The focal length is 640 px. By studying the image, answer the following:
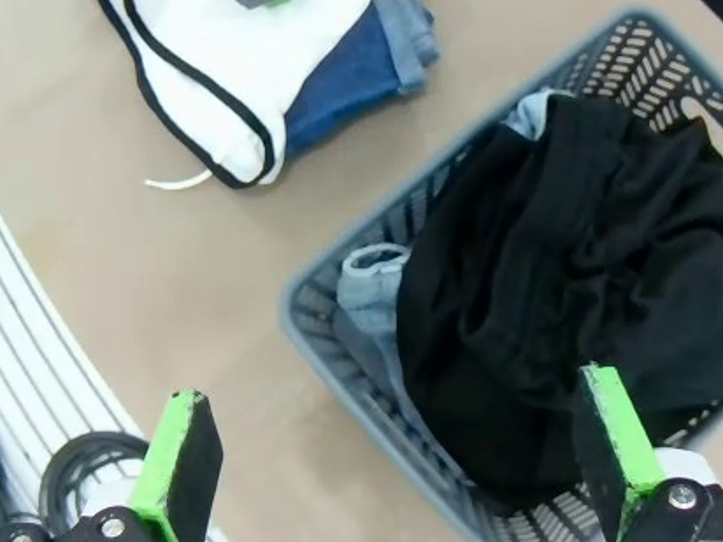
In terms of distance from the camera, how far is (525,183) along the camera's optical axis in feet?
1.101

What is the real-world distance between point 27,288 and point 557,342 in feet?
1.828

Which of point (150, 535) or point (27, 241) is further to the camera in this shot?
point (27, 241)

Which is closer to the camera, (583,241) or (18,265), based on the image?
(583,241)

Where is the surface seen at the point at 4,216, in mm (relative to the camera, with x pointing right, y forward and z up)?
(-311, 494, 42)

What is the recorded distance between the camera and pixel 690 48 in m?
0.349

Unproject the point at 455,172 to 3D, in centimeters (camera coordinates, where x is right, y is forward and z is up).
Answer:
(5.3, 35.7, 5.6)

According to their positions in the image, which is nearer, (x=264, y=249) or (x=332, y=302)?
(x=332, y=302)

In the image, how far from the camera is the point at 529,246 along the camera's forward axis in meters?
0.336

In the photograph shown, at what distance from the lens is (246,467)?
1.488 feet

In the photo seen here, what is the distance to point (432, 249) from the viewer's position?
35.8 cm

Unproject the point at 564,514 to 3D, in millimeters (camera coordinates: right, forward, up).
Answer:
(124, 369, -156)

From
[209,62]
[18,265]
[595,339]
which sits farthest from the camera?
[18,265]

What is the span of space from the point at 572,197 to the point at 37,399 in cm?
57.1

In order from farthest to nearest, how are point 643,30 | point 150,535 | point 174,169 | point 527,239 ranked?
point 174,169, point 643,30, point 527,239, point 150,535

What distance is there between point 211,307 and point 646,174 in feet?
1.041

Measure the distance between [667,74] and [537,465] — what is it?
0.269 m

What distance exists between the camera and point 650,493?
0.307 feet

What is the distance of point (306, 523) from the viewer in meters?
0.445

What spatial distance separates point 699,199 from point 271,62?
1.018 feet

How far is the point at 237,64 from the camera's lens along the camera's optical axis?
0.454 metres

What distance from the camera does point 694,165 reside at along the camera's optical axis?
13.46 inches

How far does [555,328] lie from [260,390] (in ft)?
0.739
